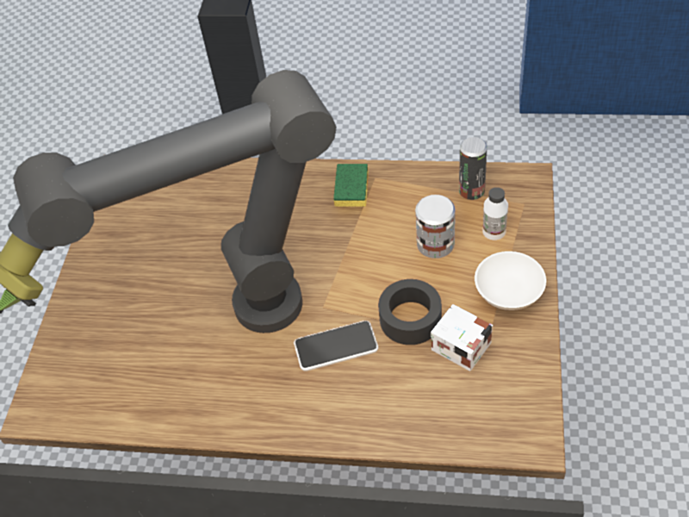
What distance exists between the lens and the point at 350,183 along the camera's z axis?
1.891 m

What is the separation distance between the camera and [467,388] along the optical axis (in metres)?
1.599

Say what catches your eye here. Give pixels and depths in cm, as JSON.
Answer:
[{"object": "phone", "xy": [336, 345], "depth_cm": 166.7}, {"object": "sponge", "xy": [350, 185], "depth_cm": 188.7}]

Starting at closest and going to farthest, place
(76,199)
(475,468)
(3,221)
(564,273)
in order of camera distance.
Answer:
(76,199)
(475,468)
(564,273)
(3,221)

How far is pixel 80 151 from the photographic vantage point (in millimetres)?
3149

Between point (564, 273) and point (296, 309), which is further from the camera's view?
point (564, 273)

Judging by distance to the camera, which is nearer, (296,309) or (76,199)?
(76,199)

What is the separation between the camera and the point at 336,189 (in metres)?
1.883

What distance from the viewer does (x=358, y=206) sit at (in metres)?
1.880

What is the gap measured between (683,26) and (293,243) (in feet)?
5.182

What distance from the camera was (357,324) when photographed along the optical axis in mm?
1692

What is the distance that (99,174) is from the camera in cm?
138.0

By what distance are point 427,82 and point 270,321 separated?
1758 mm

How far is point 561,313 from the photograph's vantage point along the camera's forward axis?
257.2cm

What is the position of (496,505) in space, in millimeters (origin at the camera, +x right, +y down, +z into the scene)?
(224, 364, 1349)

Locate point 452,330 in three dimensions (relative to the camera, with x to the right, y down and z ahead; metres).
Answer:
(0.190, 0.126, 1.605)

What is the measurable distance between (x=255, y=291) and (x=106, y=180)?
353 millimetres

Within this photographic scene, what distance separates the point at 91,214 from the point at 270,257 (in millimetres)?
321
